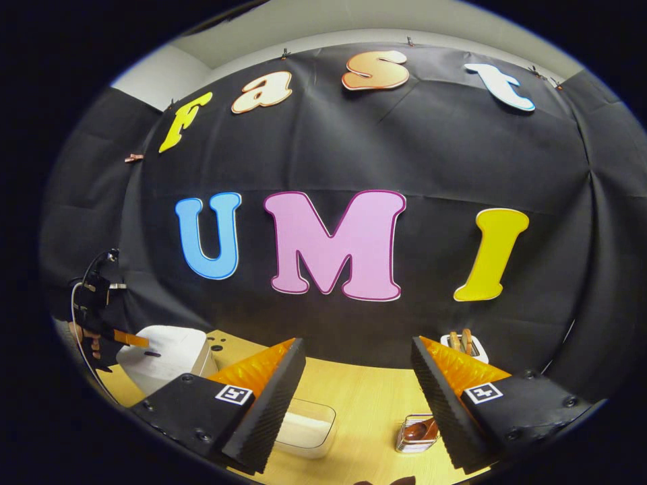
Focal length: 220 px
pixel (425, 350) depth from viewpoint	10.6 centimeters
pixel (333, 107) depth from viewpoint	48.1 centimeters
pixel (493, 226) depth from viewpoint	40.6 centimeters
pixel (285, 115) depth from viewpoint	50.6 centimeters
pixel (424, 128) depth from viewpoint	43.0 centimeters
